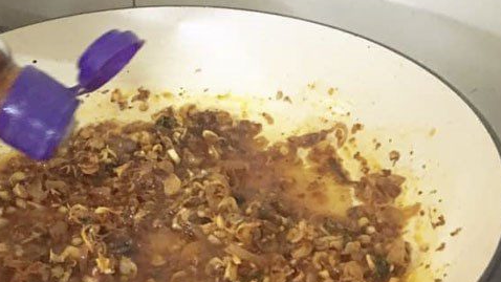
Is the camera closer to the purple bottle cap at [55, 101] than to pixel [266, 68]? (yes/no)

yes

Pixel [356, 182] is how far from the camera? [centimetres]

It's 66.2 cm away.

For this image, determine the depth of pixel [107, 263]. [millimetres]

Somewhere near 621 mm.

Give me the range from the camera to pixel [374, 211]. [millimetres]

Around 638 mm.

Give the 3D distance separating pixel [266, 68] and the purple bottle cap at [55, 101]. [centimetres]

Close to 22.2 cm.

